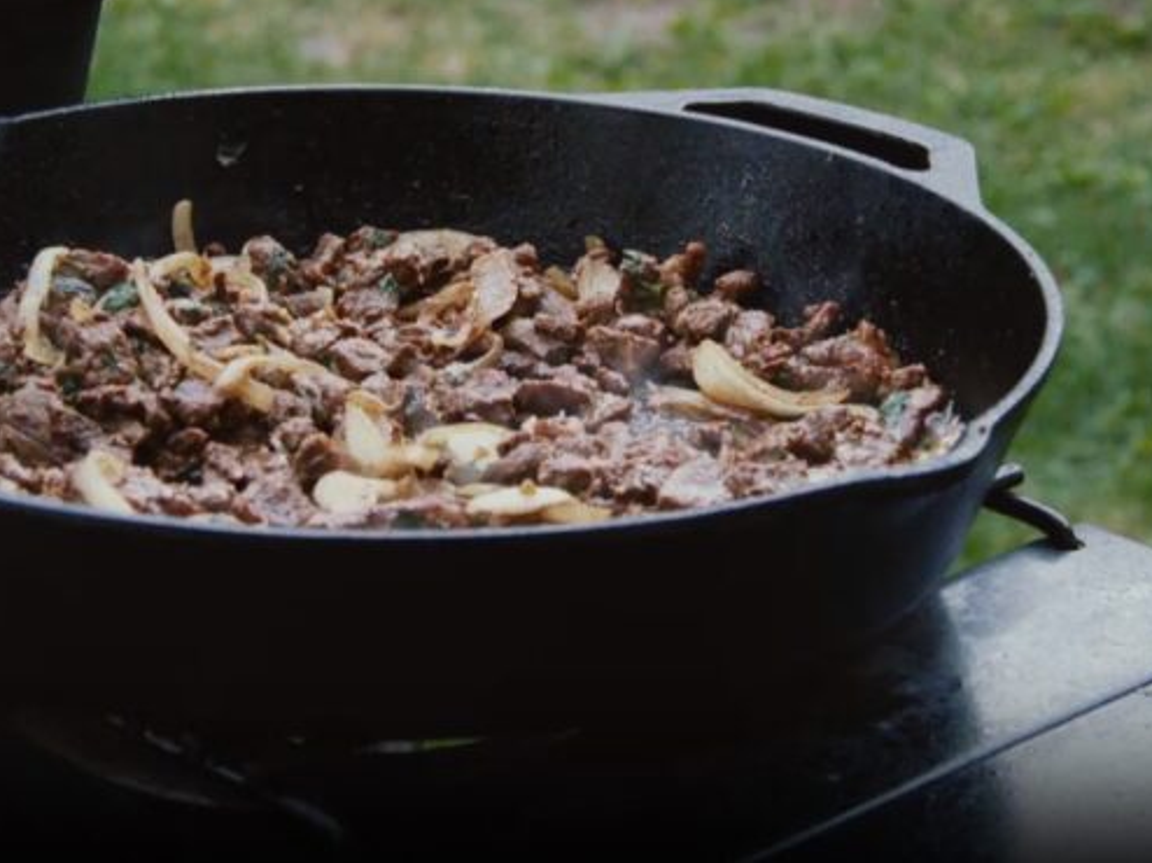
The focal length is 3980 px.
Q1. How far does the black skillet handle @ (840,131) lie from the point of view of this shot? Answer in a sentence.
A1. Relative to the camera, the black skillet handle @ (840,131) sits at a depth of 107.1cm.

